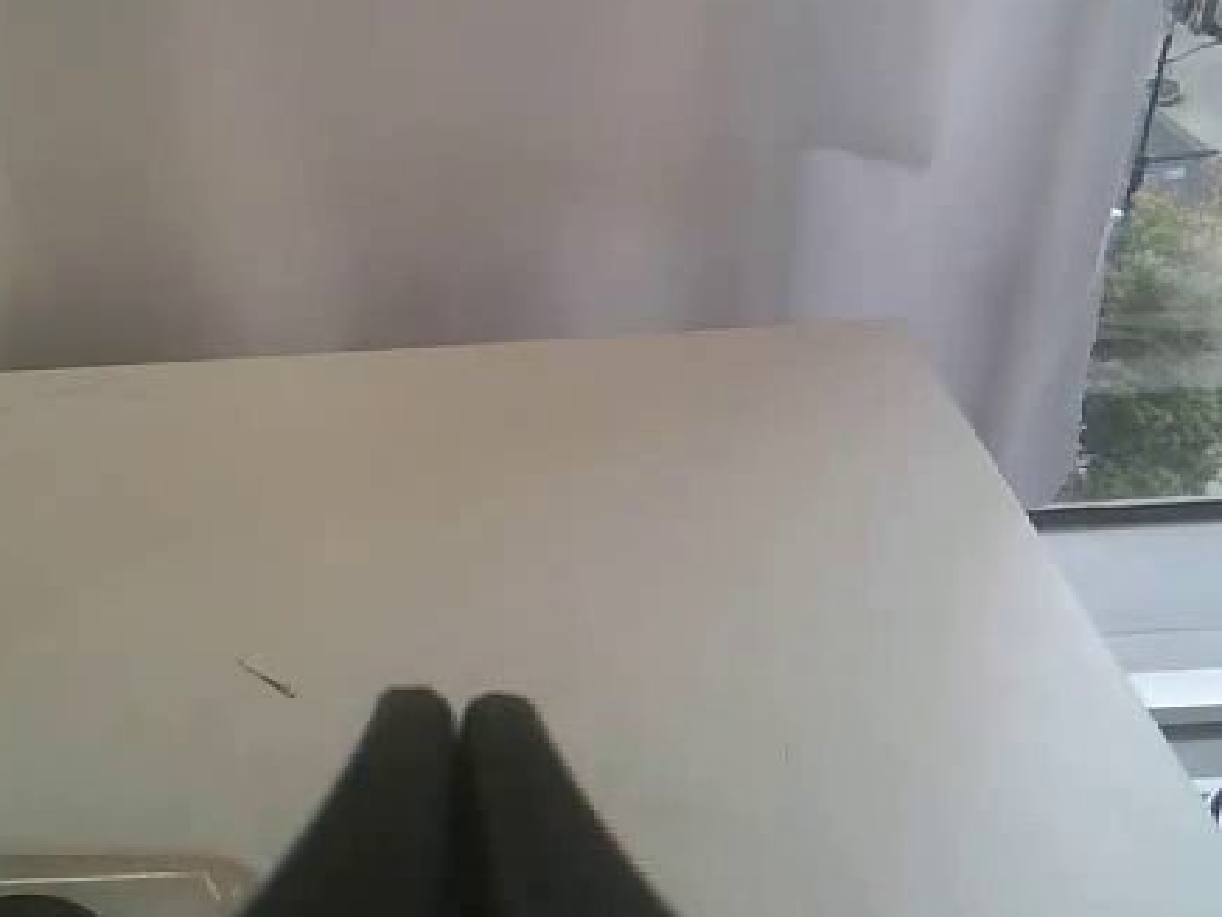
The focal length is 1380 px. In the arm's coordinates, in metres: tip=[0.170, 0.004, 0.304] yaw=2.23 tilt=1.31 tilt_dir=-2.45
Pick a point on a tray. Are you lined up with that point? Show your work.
Tray: at (40, 867)
Where the gripper would land if it went straight down: below the image
Error right in the image ≈ -0.181 m
Error up in the image ≈ 0.236 m
Image right, in the arm's axes = (cos(yaw), sin(yaw)) = (cos(2.23), sin(2.23)) = (-0.612, 0.790)
Image up, in the arm's axes = (-sin(yaw), cos(yaw)) = (-0.790, -0.612)
Move = error right × image right + error up × image up = -0.181 × (-0.612, 0.790) + 0.236 × (-0.790, -0.612) = (-0.076, -0.287) m
Goal = tip + move = (0.170, 0.004) + (-0.076, -0.287) = (0.094, -0.283) m
Length of the move = √((-0.076)² + (-0.287)²) = 0.297 m
Lined up (within 0.02 m)? 0.297 ≥ 0.02, so no
